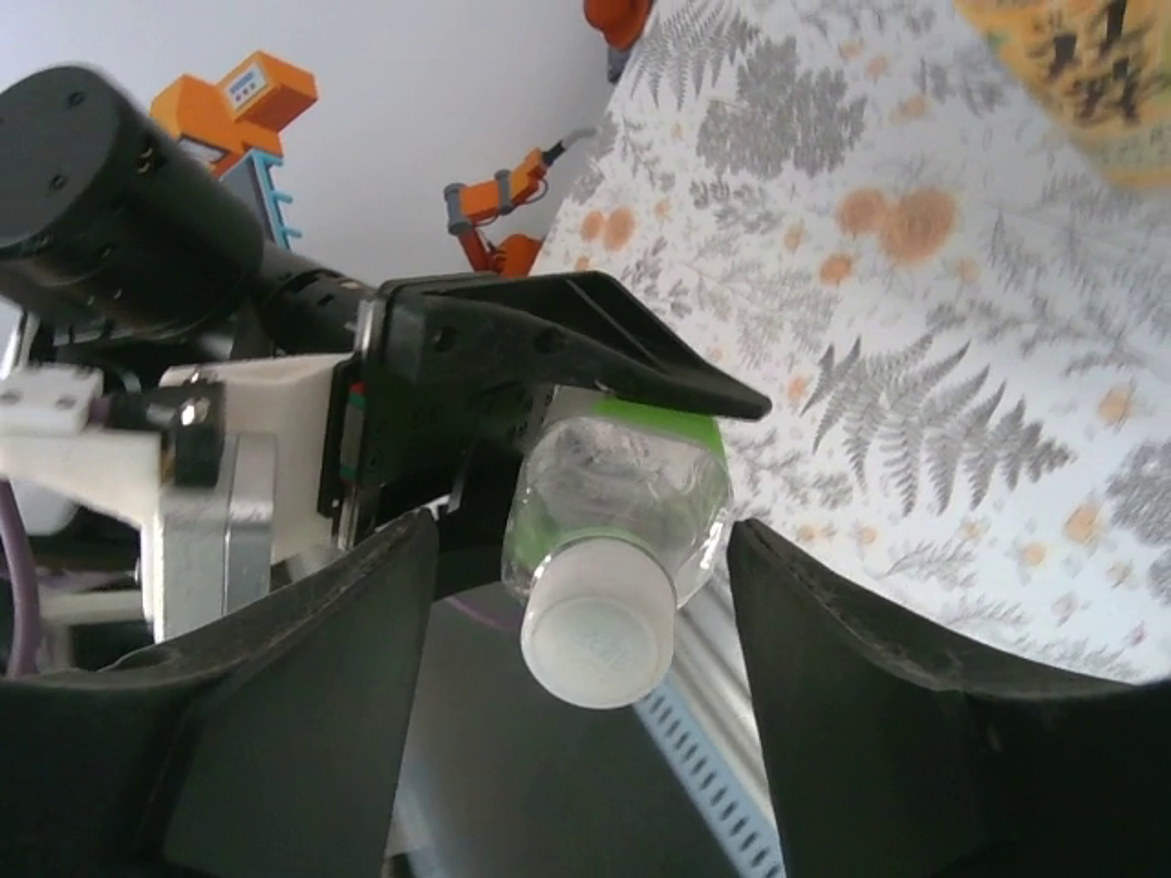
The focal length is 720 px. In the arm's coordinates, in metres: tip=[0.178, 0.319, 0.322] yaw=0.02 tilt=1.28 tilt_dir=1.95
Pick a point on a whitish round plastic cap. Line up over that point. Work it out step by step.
Whitish round plastic cap: pixel (599, 617)
Where the gripper would land: (1082, 579)
Offset right in the picture ≈ -0.008 m
Offset up in the picture ≈ -0.018 m
Picture right, in the arm's axes = (cos(yaw), sin(yaw)) = (cos(0.02), sin(0.02)) = (1.000, 0.020)
Picture up, in the arm's axes = (-sin(yaw), cos(yaw)) = (-0.020, 1.000)
Move = offset right · picture right + offset up · picture up = -0.008 · (1.000, 0.020) + (-0.018) · (-0.020, 1.000) = (-0.008, -0.018) m
New position = tip + move = (0.178, 0.319) + (-0.008, -0.018) = (0.170, 0.301) m
Distance to move = √((-0.008)² + (-0.018)²) = 0.01970 m
Lined up before the move (within 0.02 m)? 0.01970 < 0.02, so yes
